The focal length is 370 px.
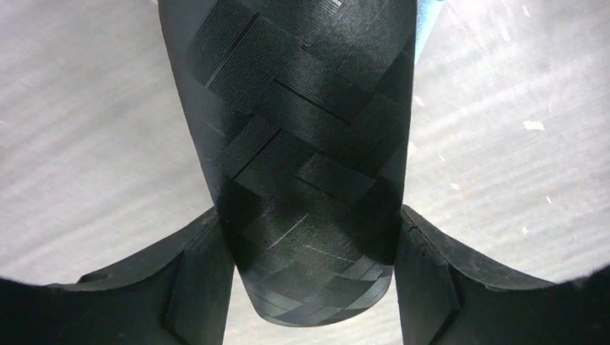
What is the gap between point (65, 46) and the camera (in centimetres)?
15.5

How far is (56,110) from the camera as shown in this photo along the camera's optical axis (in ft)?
0.559

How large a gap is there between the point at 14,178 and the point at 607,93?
296mm

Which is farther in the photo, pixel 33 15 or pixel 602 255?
pixel 602 255

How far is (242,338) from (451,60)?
0.752 feet

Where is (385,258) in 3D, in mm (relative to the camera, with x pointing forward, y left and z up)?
(133, -29, -31)

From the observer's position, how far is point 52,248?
0.217 metres

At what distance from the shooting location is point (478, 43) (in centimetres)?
15.4

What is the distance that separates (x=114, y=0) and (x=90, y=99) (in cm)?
4.7

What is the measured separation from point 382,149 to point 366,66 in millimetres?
26

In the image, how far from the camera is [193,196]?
0.197 meters

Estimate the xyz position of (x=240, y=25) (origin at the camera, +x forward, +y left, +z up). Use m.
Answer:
(0.084, 0.015, 0.034)

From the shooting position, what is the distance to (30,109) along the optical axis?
0.170m

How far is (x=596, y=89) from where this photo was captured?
165 mm

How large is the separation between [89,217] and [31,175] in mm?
35

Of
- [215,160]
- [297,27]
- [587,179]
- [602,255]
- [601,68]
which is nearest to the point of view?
[297,27]

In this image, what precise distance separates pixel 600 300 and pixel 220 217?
10.2 centimetres

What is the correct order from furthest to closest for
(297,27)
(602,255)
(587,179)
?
(602,255), (587,179), (297,27)

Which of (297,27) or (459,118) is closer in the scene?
(297,27)

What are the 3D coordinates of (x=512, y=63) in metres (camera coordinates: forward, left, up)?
(0.159, -0.093, 0.049)

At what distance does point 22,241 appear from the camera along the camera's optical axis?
21.4cm

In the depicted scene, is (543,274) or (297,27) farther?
(543,274)

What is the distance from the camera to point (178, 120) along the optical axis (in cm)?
17.3
